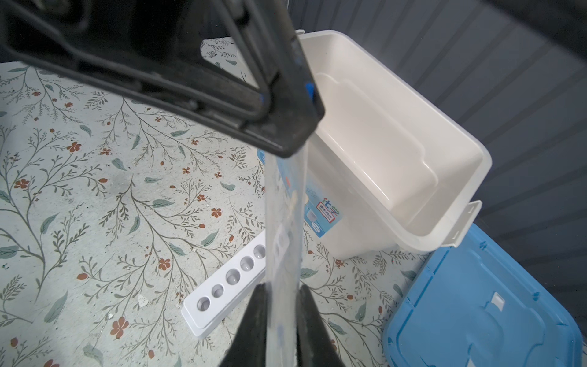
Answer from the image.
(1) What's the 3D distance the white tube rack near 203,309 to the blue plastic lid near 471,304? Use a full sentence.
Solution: As the crow flies, the white tube rack near 203,309 to the blue plastic lid near 471,304 is 42.8 cm.
